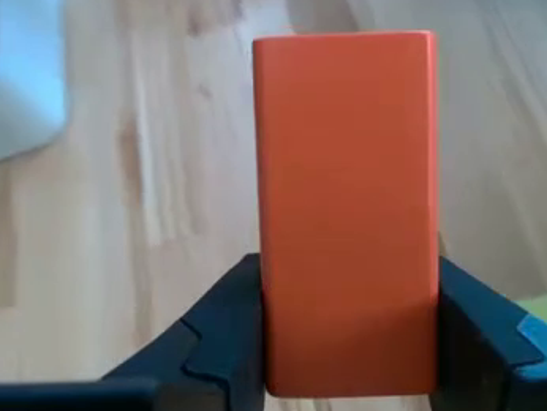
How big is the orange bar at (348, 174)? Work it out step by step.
Physical size ≈ 6.1 cm
Edges: (343, 35), (356, 396)
Size in pixels = √((356 − 343)² + (396 − 35)²) = 361 px
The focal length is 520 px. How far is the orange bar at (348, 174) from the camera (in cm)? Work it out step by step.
Distance = focal length × physical size ÷ size in pixels = 520 × 6.1 ÷ 361 = 8.8 cm
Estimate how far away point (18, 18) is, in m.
0.341
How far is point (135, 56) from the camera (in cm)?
38.6
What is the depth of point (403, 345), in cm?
8.6
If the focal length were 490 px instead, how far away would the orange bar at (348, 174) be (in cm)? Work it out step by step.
Distance = focal length × physical size ÷ size in pixels = 490 × 6.1 ÷ 361 = 8.3 cm
